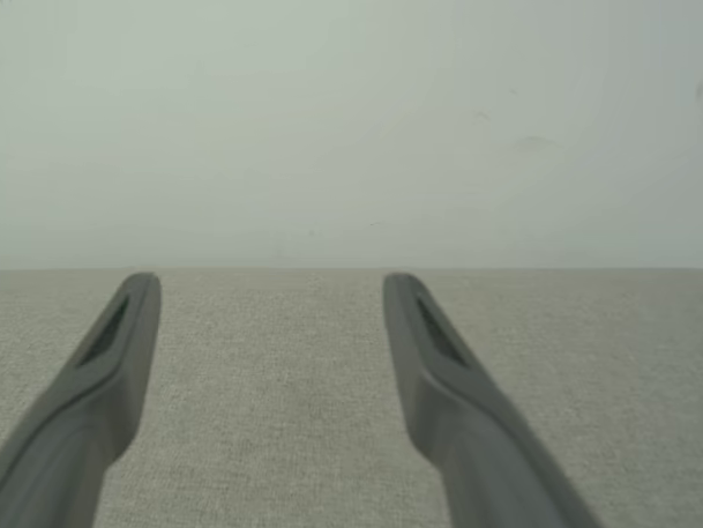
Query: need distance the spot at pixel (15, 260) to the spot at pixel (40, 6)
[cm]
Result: I'd say 32 cm.
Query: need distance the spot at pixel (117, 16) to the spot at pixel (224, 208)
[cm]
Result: I'd say 23 cm.
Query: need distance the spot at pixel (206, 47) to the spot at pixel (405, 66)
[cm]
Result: I'd say 20 cm.
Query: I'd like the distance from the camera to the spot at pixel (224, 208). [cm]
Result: Looks like 64 cm.
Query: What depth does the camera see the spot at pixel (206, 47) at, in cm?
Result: Its depth is about 57 cm.
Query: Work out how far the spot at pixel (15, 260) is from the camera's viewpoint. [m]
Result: The depth is 0.68 m.
